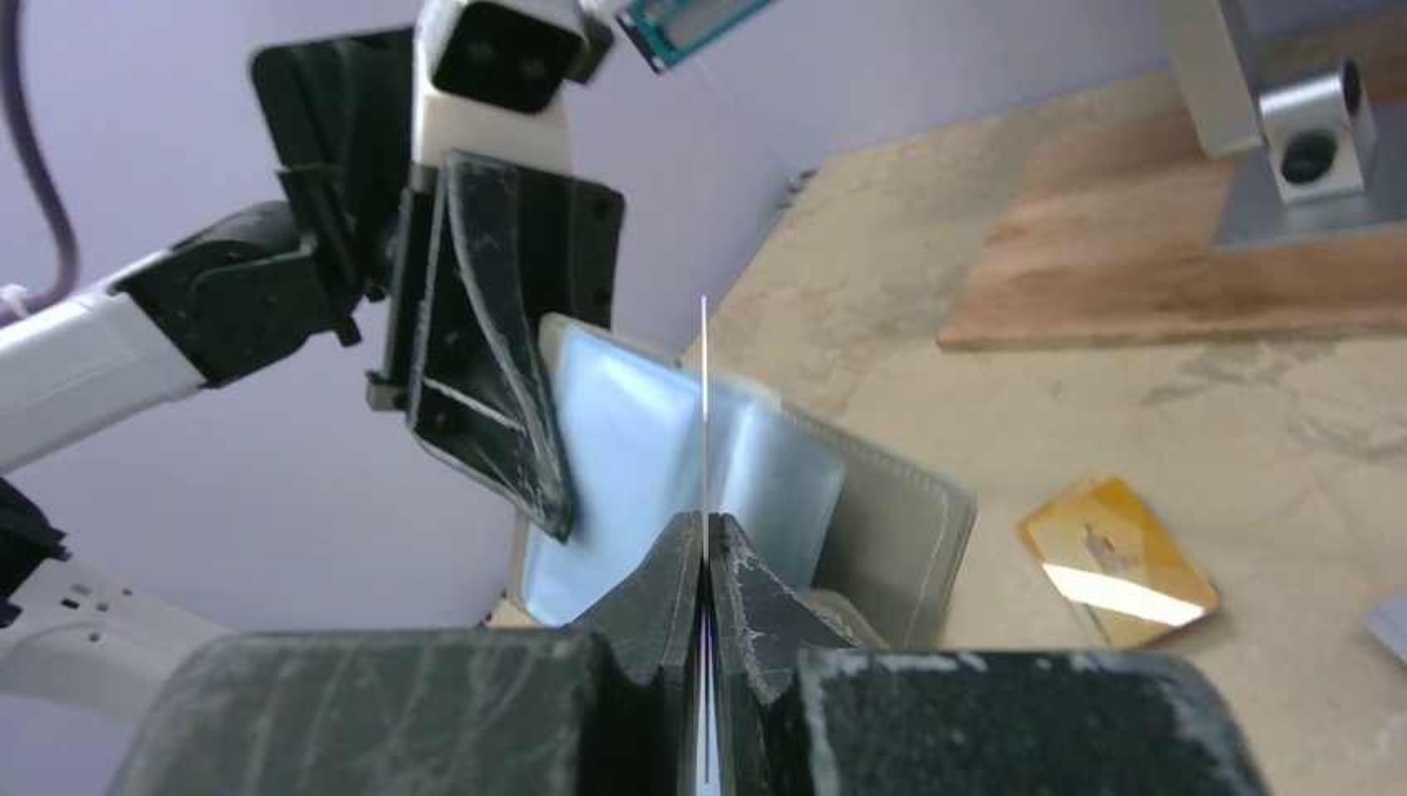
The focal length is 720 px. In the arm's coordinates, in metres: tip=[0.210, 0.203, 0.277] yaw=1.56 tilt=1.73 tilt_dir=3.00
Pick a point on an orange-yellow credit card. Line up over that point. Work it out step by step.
Orange-yellow credit card: at (1135, 587)
Going straight down, the gripper lands: below the image
Error right in the image ~ 0.055 m
Error up in the image ~ 0.119 m
Image right, in the arm's axes = (cos(yaw), sin(yaw)) = (cos(1.56), sin(1.56)) = (0.011, 1.000)
Image up, in the arm's axes = (-sin(yaw), cos(yaw)) = (-1.000, 0.011)
Move = error right * image right + error up * image up = 0.055 * (0.011, 1.000) + 0.119 * (-1.000, 0.011) = (-0.118, 0.056) m
Target = tip + move = (0.210, 0.203) + (-0.118, 0.056) = (0.092, 0.259) m
Distance to move = sqrt((-0.118)**2 + 0.056**2) = 0.131 m
Lined up before moving (within 0.02 m)? 0.131 >= 0.02, so no
